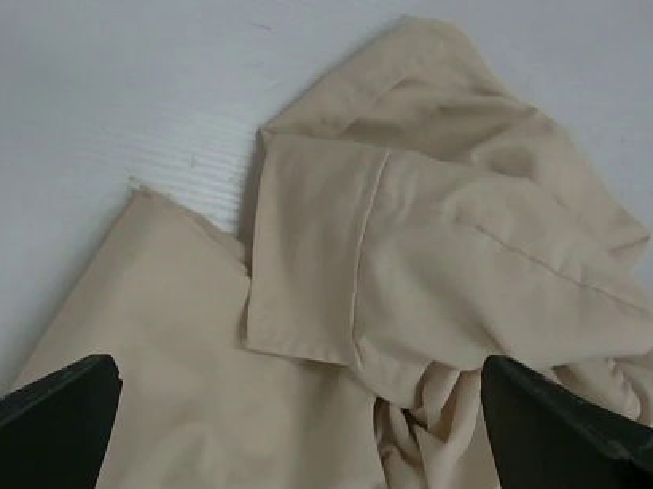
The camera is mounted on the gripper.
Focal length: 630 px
[request] Quick check: how far is the point at x=10, y=467 from the point at x=591, y=475? Answer in m.
[reply] 0.089 metres
[request] Point to the folded cloth.
[reply] x=424, y=246
[request] Is the point at x=642, y=349 nearer to the camera than the point at x=449, y=74, or the other way round?
[reply] The point at x=642, y=349 is closer.
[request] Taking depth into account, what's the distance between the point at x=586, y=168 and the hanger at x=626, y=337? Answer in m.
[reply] The camera can't see the hanger from here.
